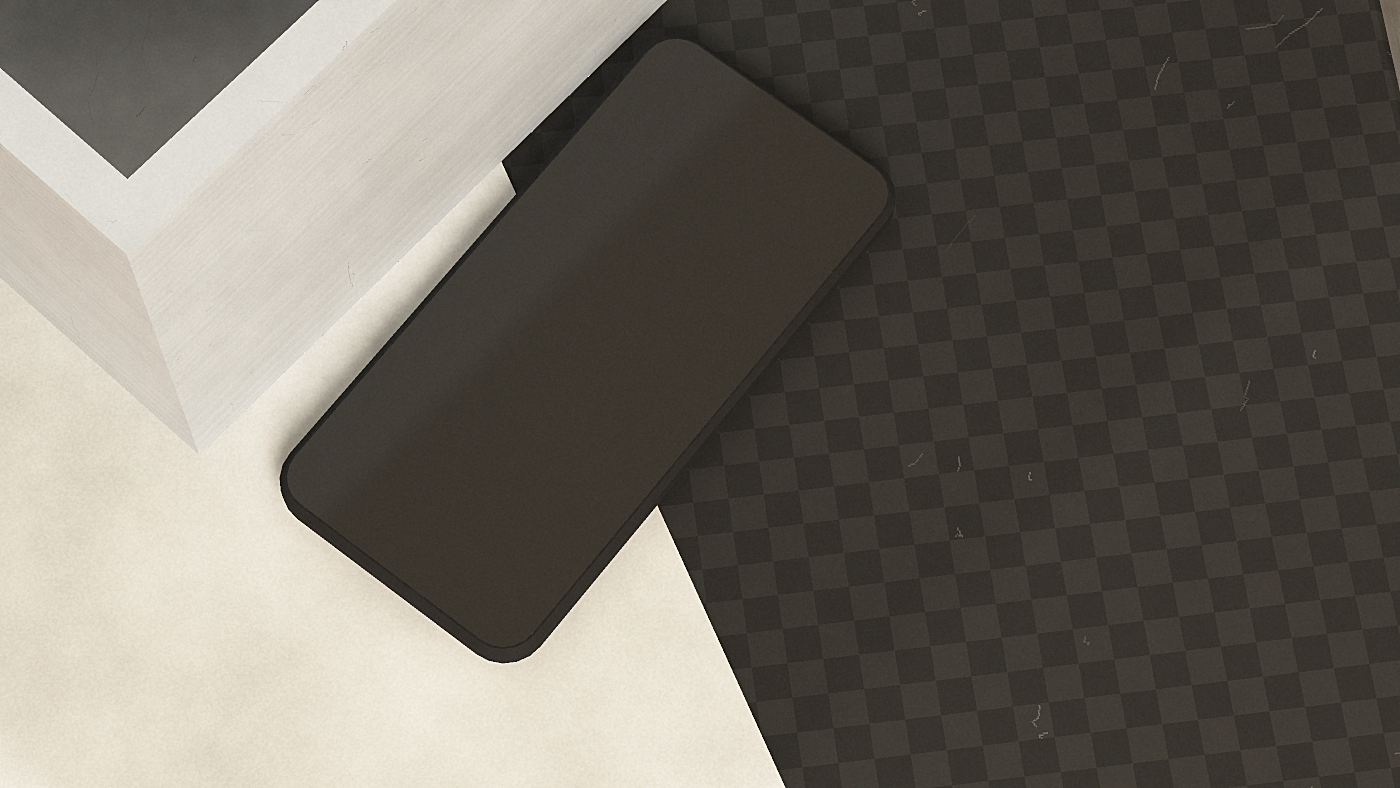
The phone at (587, 347) is at a depth of 0.841m.
In camera coordinates, point (633, 727) has a depth of 0.815m.
The depth at point (379, 146) is 0.798m.
